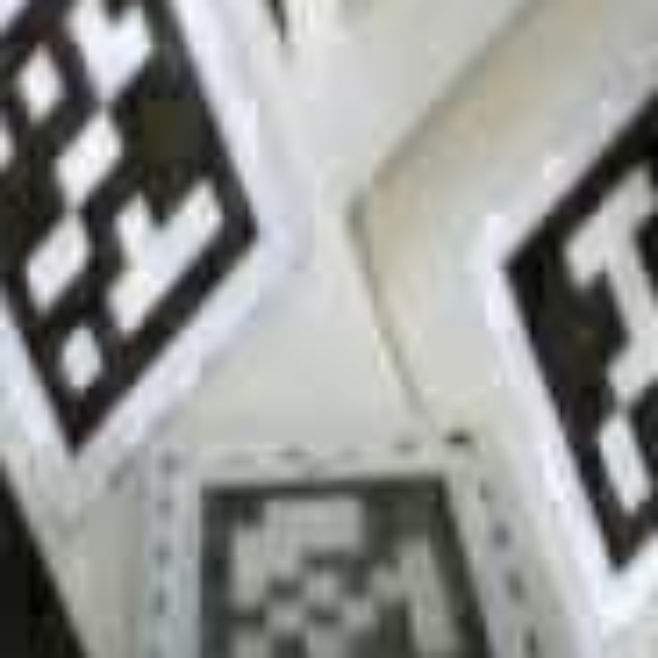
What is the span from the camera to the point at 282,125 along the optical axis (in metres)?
0.094

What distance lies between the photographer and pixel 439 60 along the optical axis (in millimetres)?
103

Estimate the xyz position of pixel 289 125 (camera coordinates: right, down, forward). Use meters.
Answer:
(-0.003, -0.010, 0.094)

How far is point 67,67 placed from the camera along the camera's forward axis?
0.092m

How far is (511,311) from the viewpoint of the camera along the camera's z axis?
0.099 metres

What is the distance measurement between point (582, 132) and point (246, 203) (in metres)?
0.029

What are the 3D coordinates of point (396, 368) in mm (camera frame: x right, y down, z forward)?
(6, 2, 99)

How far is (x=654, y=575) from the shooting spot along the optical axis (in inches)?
4.08

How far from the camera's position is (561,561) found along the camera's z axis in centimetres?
10.3

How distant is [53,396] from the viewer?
3.78 inches

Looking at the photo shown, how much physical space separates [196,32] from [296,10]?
0.012 metres

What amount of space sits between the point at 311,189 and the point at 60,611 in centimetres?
12.2

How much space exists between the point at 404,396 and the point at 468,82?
0.017 meters

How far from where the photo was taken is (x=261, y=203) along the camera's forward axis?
95mm

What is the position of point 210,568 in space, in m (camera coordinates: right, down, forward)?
(-0.008, 0.009, 0.076)

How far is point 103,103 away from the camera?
0.304 ft
